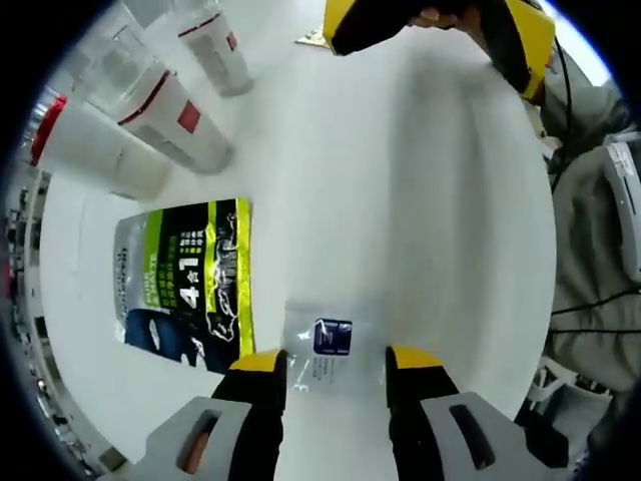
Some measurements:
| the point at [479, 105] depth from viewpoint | 13.0 cm |
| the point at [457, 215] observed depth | 12.4 cm |
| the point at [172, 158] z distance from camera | 9.2 cm |
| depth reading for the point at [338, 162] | 12.6 cm |
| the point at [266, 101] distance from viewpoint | 12.9 cm |
